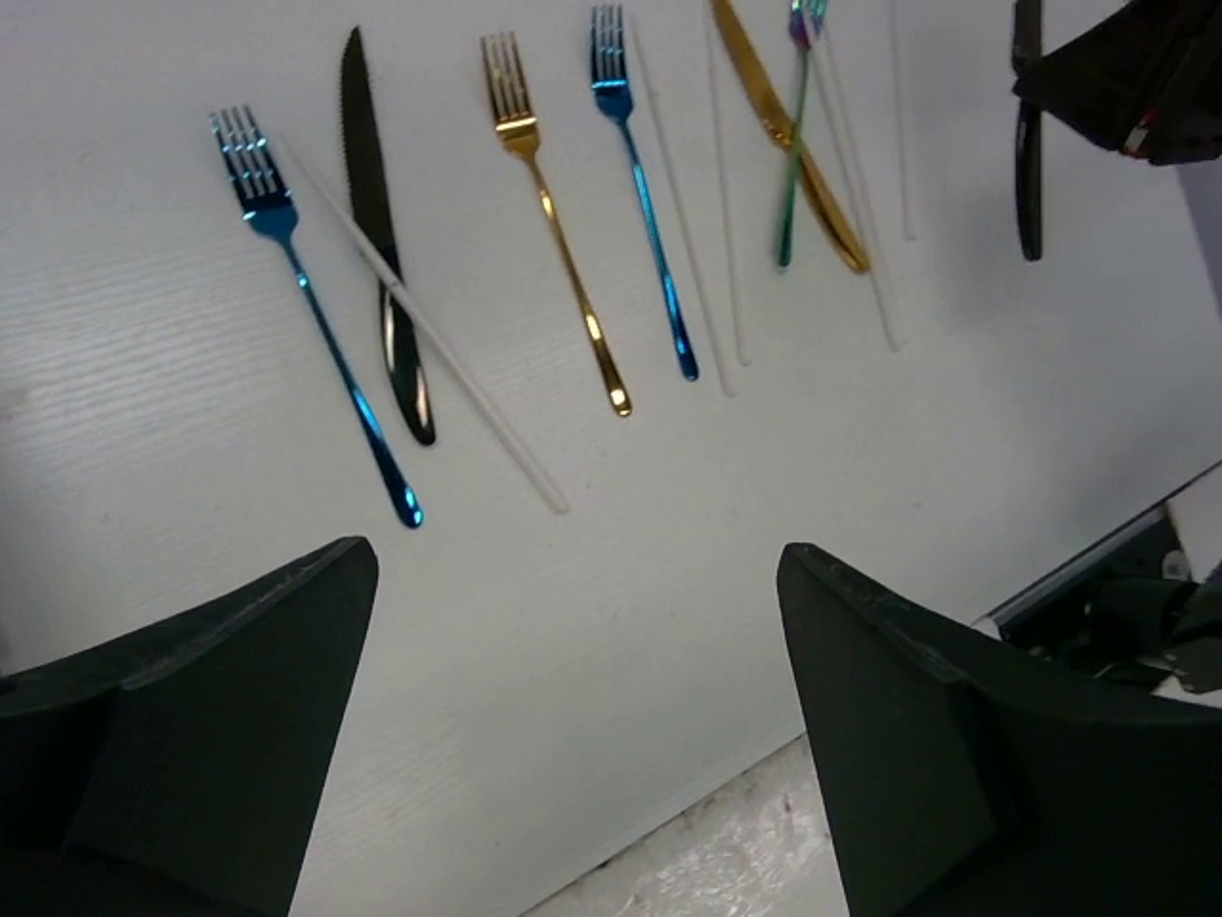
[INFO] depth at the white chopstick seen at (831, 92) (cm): 48.6
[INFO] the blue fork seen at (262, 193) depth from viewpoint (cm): 35.5
